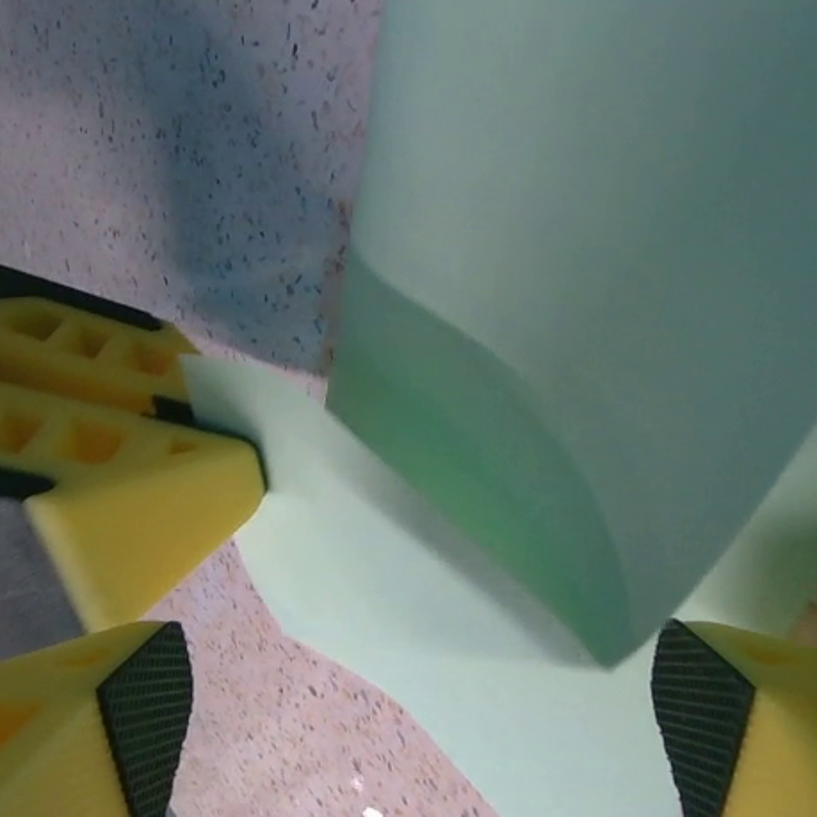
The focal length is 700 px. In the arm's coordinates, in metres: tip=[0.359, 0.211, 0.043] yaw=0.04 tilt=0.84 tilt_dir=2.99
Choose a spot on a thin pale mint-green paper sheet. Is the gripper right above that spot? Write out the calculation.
Thin pale mint-green paper sheet: at (655, 184)
Where the gripper would land: (579, 558)
Gap right in the picture ≈ 0.008 m
Gap up in the picture ≈ 0.059 m
Picture right, in the arm's axes = (cos(yaw), sin(yaw)) = (cos(0.04), sin(0.04)) = (0.999, 0.040)
Picture up, in the arm's axes = (-sin(yaw), cos(yaw)) = (-0.040, 0.999)
Move = gap right × picture right + gap up × picture up = 0.008 × (0.999, 0.040) + 0.059 × (-0.040, 0.999) = (0.006, 0.059) m
Target = tip + move = (0.359, 0.211) + (0.006, 0.059) = (0.365, 0.270) m
Distance to move = √(0.006² + 0.059²) = 0.059 m
Lined up (within 0.02 m)? 0.059 ≥ 0.02, so no
